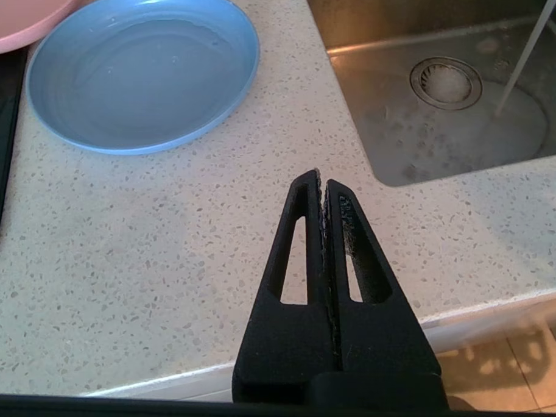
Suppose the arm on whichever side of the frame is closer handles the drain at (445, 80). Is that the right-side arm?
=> Yes.
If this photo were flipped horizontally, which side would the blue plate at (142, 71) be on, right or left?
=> Right.
